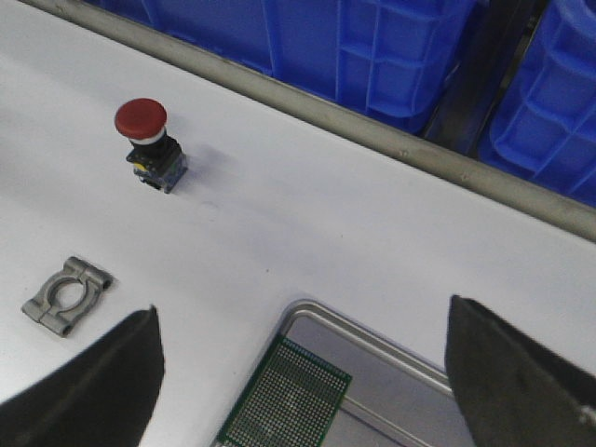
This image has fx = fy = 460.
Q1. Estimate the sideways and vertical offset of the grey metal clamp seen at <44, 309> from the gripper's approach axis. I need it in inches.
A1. The in-plane displacement from the gripper axis to the grey metal clamp seen at <44, 309> amounts to 7.3 inches left and 4.4 inches down.

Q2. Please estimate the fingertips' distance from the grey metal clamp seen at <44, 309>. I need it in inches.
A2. The straight-line distance between the gripper tips and the grey metal clamp seen at <44, 309> is 11.3 inches.

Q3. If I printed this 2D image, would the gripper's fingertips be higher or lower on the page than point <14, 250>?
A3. In the 2D image, the gripper's fingertips appear lower than point <14, 250>.

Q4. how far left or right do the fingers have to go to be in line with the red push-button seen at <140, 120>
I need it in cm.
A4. Centering the tool tip on the red push-button seen at <140, 120> calls for a sideways translation of 12.1 centimeters left.

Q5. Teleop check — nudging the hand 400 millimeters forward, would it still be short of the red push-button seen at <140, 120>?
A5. No.

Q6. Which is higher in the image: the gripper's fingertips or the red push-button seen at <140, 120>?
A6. The red push-button seen at <140, 120> is higher in the image.

